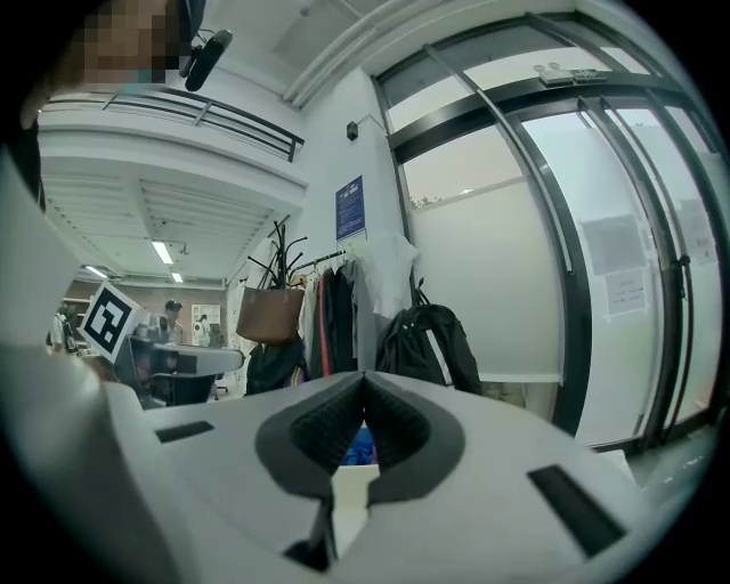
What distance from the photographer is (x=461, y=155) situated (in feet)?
3.339

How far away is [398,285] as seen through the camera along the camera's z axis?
30.57 inches

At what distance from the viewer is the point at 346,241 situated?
1215 millimetres

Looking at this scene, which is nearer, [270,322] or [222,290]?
[270,322]

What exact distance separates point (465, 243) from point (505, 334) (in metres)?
0.621

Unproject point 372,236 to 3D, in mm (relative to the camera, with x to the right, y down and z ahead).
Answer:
(51, -339, 1065)

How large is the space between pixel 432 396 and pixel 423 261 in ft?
4.039

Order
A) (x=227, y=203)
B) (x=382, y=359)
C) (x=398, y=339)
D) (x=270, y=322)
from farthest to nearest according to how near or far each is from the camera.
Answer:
(x=227, y=203) → (x=270, y=322) → (x=382, y=359) → (x=398, y=339)

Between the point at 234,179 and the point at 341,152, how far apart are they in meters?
1.051

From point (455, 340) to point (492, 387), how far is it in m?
0.711

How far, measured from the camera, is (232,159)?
1.192 m

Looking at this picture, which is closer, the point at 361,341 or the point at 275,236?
the point at 361,341

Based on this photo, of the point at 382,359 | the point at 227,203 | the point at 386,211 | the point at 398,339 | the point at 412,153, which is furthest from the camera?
the point at 227,203

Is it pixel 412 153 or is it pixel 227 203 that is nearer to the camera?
pixel 412 153

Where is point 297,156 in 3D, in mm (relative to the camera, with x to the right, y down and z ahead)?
(-969, -1921, 2027)

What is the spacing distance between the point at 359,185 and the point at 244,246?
10.130ft

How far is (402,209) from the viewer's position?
1230 mm

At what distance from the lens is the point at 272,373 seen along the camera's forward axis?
73.3cm

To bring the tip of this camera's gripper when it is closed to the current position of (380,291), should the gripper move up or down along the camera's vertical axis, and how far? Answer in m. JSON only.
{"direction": "up", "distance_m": 0.046}

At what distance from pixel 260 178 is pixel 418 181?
1.527 metres

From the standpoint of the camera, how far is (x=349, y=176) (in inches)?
49.04

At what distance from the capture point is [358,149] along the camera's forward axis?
3.956ft

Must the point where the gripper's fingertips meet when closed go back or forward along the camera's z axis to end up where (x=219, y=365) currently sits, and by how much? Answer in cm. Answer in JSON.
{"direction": "forward", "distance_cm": 3.7}

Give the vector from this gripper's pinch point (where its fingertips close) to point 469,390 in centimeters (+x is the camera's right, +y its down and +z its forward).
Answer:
(36.8, 29.4, 38.2)

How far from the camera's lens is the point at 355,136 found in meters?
1.219

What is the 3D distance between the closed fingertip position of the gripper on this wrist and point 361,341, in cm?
58.0

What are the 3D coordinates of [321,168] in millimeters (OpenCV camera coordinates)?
(-454, -1279, 1562)
